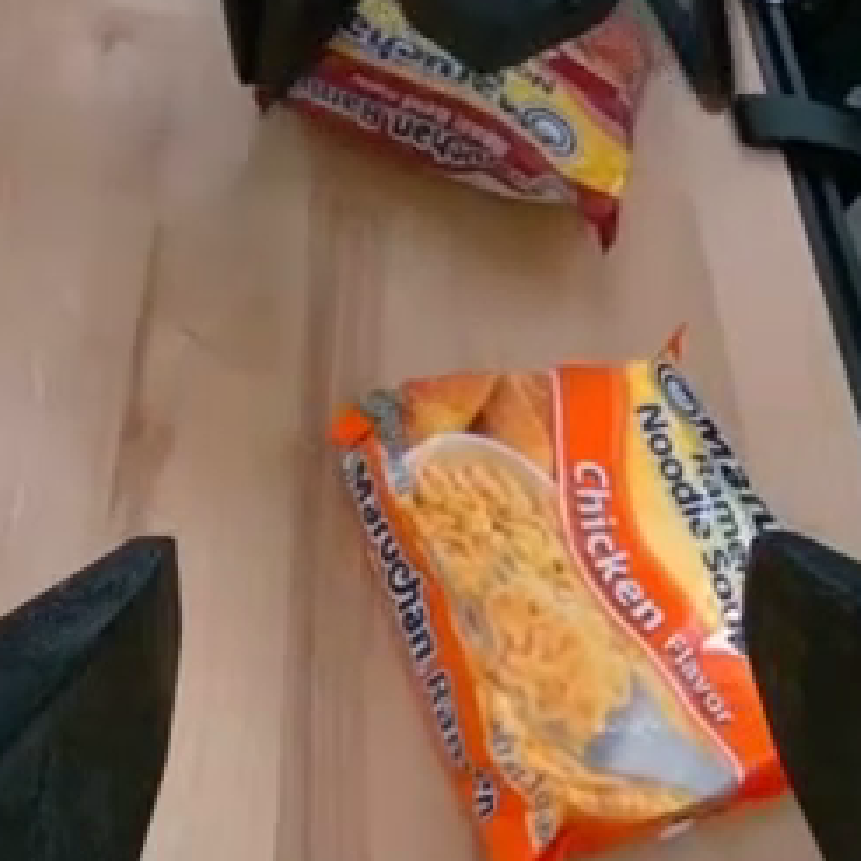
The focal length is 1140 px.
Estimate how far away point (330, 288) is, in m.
0.347
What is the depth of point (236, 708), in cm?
26.7
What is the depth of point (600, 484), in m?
0.287
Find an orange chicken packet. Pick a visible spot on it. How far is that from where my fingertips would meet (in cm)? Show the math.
Where the fingertips would meet: at (475, 598), depth ≈ 11.0 cm
Orange chicken packet: at (565, 617), depth ≈ 26.5 cm
Forward = object depth - fingertip depth = 26.5 - 11.0 = 15.5 cm
Right of the fingertips ≈ 3.6 cm
Down from the fingertips ≈ 3.2 cm
Total distance = √(forward² + right² + down²) = √(15.5² + 3.6² + 3.2²) = 16.2 cm
